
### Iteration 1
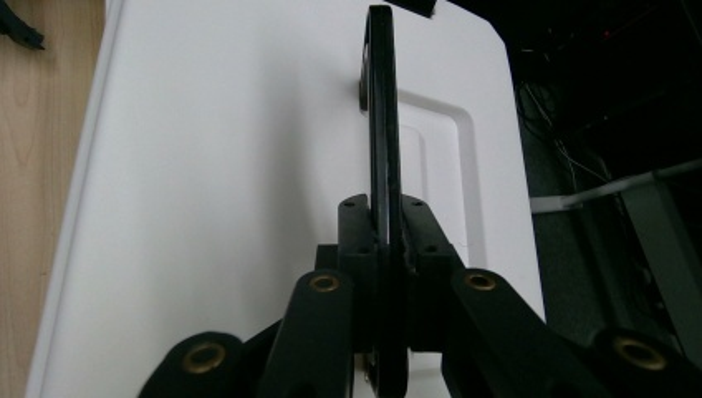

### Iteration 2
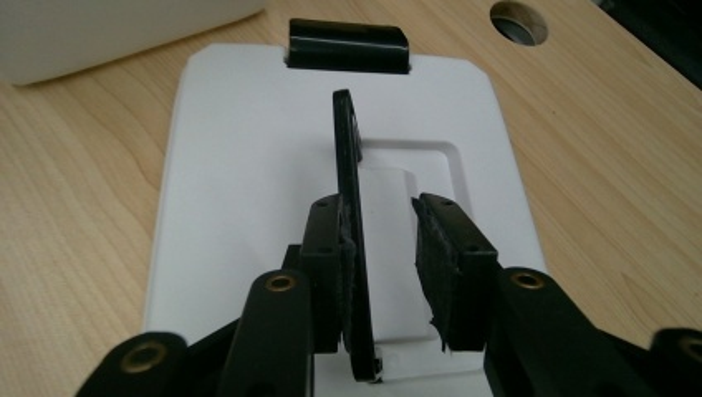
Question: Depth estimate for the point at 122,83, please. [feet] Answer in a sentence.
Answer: That's 0.7 feet.

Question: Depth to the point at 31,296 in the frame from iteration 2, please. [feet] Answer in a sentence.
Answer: The depth is 0.5 feet.

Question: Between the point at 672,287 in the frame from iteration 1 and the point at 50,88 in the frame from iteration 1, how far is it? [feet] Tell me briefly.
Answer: Straight line: 5.8 feet.

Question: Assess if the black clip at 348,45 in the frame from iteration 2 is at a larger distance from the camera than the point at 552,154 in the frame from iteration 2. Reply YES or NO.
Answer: NO

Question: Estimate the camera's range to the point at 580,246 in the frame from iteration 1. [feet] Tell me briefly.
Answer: About 5.2 feet from the camera.

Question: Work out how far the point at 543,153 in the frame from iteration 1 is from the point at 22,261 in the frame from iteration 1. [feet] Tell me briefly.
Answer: Somewhere around 6.0 feet.

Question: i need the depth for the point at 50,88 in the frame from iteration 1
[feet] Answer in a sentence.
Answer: The depth is 0.9 feet.

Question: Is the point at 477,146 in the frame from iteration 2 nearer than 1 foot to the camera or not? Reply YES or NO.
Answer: YES

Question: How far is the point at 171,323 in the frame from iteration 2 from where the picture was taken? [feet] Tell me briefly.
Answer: 0.4 feet.

